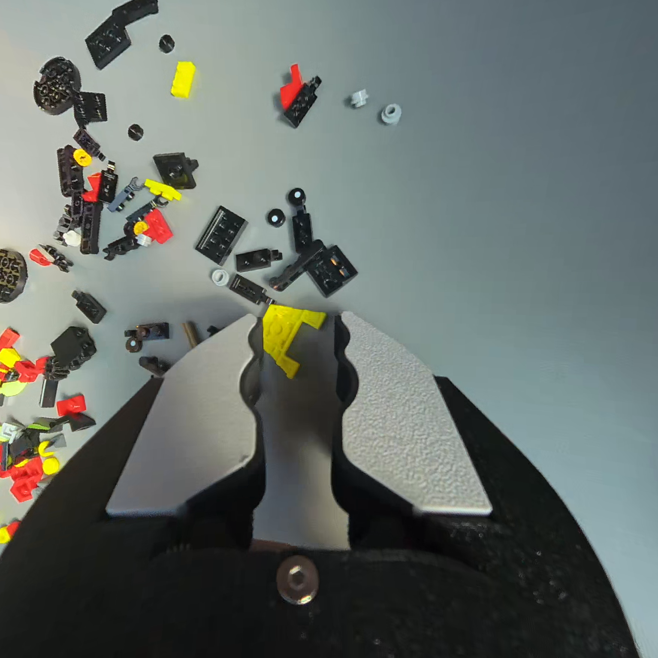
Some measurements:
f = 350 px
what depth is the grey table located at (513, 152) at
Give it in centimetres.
Roughly 14.2cm.
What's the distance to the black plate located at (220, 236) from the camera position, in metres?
Roughly 0.162m.
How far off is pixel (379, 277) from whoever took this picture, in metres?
Roughly 0.147m.
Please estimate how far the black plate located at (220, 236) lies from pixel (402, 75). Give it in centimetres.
Roughly 10.4cm.
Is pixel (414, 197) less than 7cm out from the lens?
No.
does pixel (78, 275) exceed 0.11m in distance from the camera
Yes.
